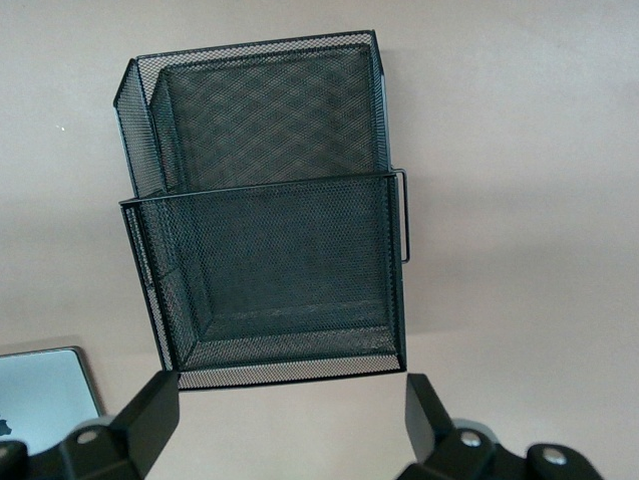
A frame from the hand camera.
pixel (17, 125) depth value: 47.6 cm
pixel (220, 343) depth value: 46.3 cm
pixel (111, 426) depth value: 11.3 cm
